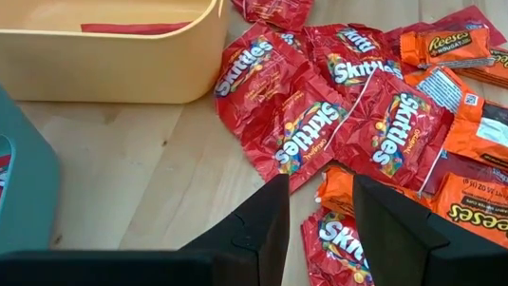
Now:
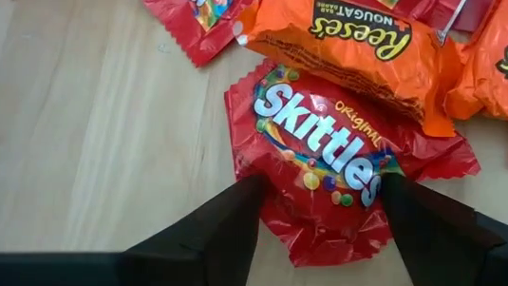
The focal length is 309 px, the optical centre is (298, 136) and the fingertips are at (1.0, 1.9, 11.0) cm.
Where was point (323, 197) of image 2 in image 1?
out of view
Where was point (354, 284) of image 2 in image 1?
out of view
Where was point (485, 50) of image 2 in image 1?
[441, 205]
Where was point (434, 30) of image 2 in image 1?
[414, 192]
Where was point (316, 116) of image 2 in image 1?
[357, 240]
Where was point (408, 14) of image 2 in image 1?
[399, 182]
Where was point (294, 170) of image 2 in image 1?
[348, 271]
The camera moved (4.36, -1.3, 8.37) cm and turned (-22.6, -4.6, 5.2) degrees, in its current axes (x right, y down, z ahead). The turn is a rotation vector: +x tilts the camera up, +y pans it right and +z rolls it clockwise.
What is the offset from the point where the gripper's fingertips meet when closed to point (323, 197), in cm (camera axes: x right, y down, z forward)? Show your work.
Match in image 1: out of view, so can't triangulate
Estimated depth ≈ 9.8 cm
Right of the camera = (x − centre x) × depth / focal length = (323 − 298) × 9.8 / 309 = 0.8 cm
Down from the camera = (y − centre y) × depth / focal length = (197 − 136) × 9.8 / 309 = 1.9 cm
Offset = (right, down, depth) − fingertips = (0.8, 1.9, 9.8) − (1.0, 1.9, 11.0) = (-0.2, 0.0, -1.2) cm
Between the fingers? yes
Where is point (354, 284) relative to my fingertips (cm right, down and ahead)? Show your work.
Match in image 1: out of view, so can't triangulate
Estimated depth ≈ 10.6 cm
Right of the camera = (x − centre x) × depth / focal length = (354 − 298) × 10.6 / 309 = 1.9 cm
Down from the camera = (y − centre y) × depth / focal length = (284 − 136) × 10.6 / 309 = 5.1 cm
Offset = (right, down, depth) − fingertips = (1.9, 5.1, 10.6) − (1.0, 1.9, 11.0) = (0.9, 3.2, -0.4) cm
Between the fingers? no
